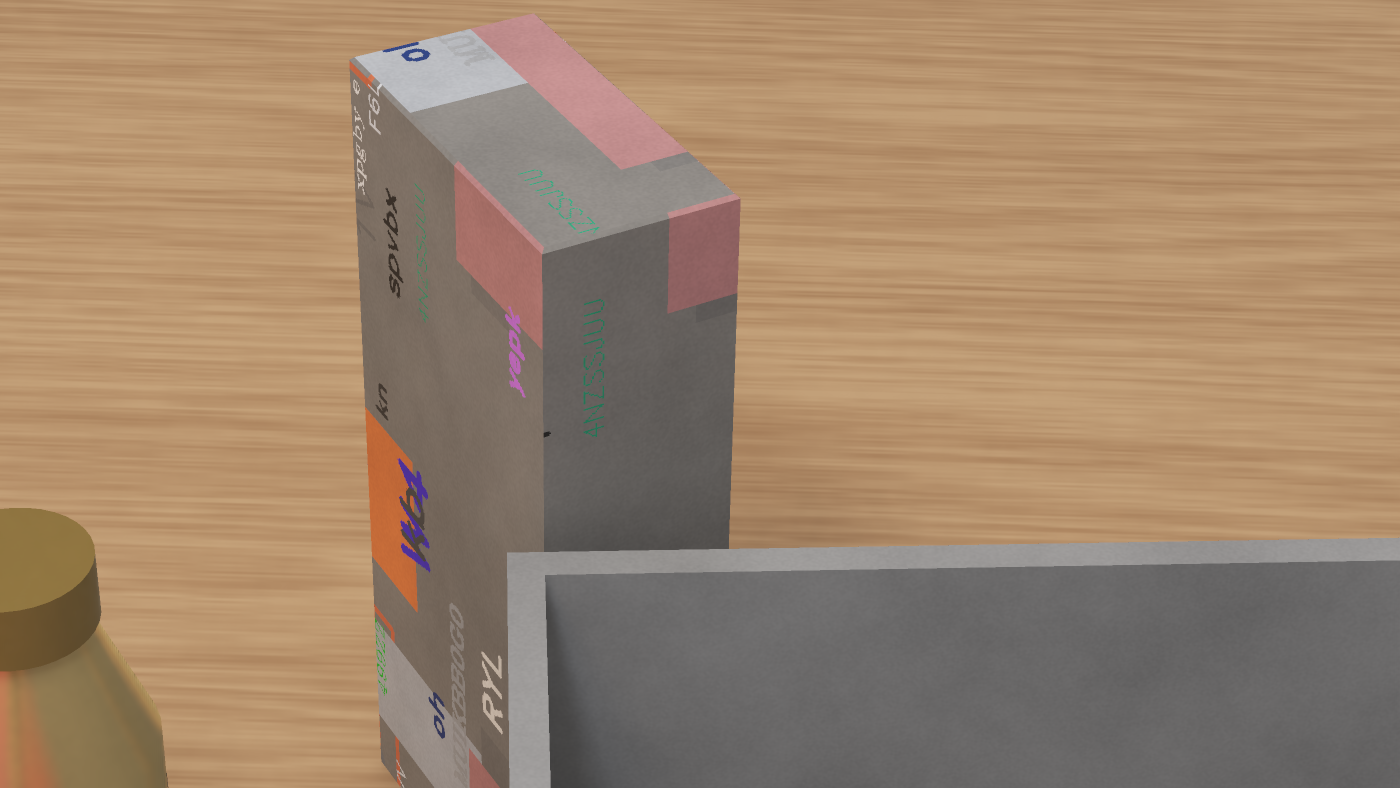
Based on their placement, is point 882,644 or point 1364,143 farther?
point 1364,143

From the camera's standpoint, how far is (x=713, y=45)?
3.285 ft

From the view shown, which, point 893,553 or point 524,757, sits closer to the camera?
point 524,757

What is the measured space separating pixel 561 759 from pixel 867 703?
59mm

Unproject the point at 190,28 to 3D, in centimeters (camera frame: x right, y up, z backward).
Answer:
(-16.1, 11.5, -100.3)

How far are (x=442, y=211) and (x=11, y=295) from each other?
313 millimetres

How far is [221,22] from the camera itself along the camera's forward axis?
1.007m

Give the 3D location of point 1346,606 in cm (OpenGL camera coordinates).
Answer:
(12.1, -4.0, -59.6)

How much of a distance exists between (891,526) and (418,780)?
15.6cm

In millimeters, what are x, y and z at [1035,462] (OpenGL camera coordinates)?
(86, -18, -819)

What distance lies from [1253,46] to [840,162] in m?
0.155

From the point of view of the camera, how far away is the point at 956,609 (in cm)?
59.1

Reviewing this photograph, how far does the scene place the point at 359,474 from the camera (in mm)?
809

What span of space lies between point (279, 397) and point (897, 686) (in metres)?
0.283

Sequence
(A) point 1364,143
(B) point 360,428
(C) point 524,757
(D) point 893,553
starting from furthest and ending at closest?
(A) point 1364,143 > (B) point 360,428 > (D) point 893,553 > (C) point 524,757

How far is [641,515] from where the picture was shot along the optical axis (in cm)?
60.4

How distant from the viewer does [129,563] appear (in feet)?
2.546

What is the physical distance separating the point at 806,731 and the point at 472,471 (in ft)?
0.269

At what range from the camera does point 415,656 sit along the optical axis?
2.221 feet

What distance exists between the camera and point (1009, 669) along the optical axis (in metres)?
0.600

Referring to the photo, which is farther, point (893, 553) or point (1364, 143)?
point (1364, 143)

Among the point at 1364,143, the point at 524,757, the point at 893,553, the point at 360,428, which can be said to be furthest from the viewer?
the point at 1364,143

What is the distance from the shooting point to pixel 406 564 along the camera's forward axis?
2.185ft
